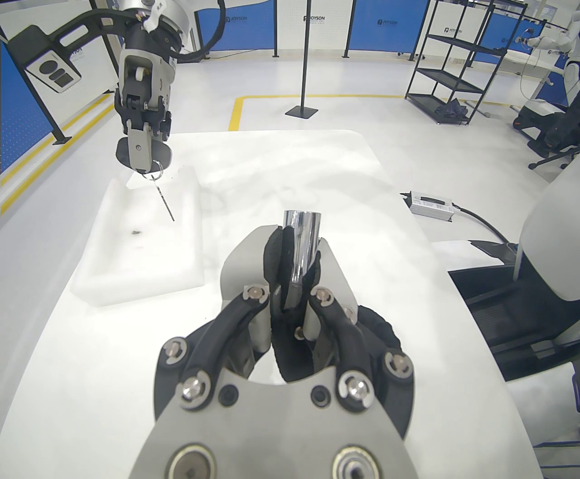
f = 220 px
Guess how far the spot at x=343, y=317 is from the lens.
~81 mm
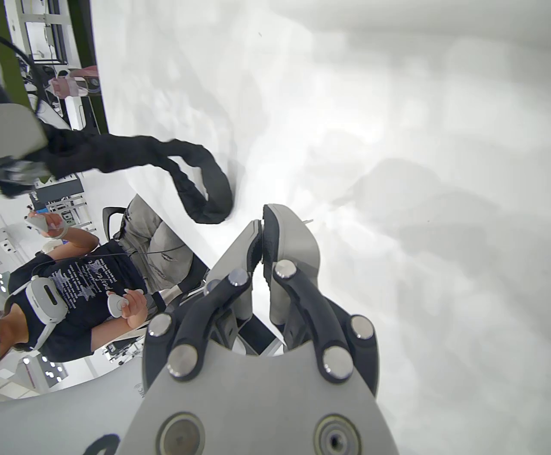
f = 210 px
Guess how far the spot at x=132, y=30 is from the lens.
~281 mm
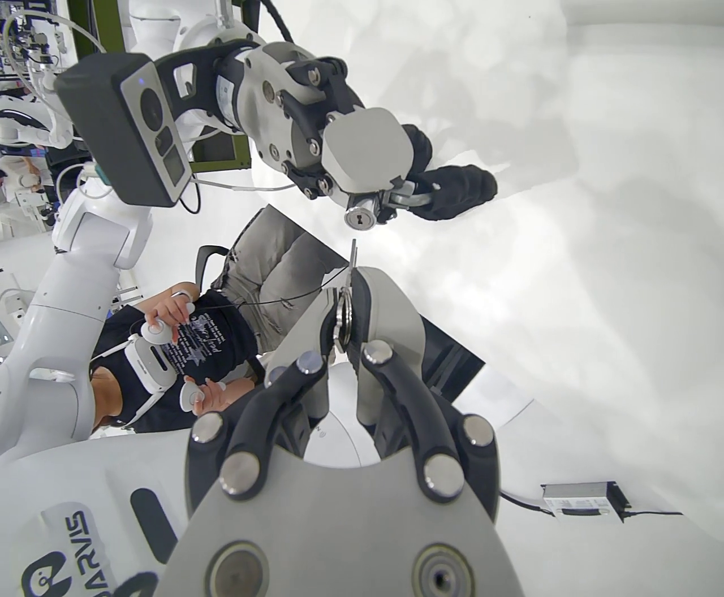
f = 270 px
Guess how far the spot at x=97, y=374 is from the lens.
~625 mm
